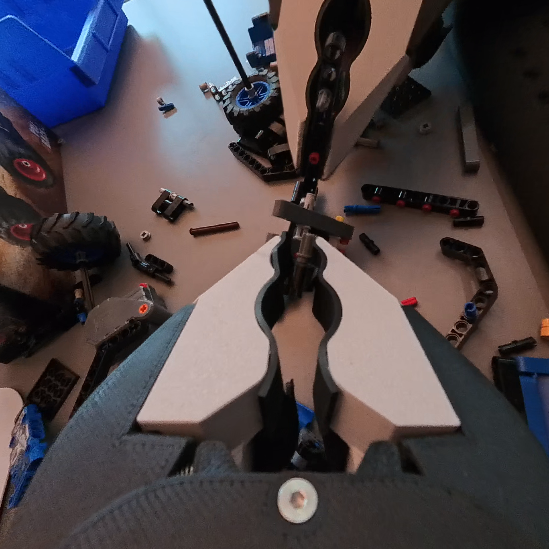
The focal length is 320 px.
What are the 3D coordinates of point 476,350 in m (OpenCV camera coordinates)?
(0.102, 0.038, 0.153)

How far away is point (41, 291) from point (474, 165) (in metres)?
0.305

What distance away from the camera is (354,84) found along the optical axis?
14.4cm

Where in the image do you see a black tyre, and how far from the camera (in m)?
(76, 236), 0.236 m

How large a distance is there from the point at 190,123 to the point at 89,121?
15.4 cm

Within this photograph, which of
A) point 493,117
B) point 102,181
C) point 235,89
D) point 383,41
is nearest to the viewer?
point 383,41

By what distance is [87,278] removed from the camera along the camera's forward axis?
0.825 ft

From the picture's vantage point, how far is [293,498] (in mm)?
51

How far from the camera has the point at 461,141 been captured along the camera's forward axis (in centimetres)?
20.2

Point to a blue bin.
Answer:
(32, 28)

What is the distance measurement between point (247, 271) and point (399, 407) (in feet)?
0.211

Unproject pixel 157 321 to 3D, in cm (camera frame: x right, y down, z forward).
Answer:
(-7.5, 3.1, 21.9)

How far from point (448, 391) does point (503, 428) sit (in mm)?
11

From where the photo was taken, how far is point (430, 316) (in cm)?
16.8

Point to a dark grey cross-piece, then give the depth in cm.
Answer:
(311, 220), 14.8 cm

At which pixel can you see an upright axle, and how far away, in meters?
[231,47], 0.235 meters

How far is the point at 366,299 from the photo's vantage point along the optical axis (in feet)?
0.310

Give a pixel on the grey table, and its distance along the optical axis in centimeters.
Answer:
(173, 161), 30.8 centimeters

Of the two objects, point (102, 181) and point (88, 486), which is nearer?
point (88, 486)

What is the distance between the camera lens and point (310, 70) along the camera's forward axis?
147mm

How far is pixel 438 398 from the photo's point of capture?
65mm

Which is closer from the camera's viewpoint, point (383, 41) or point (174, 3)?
point (383, 41)

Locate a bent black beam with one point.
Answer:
(489, 287)
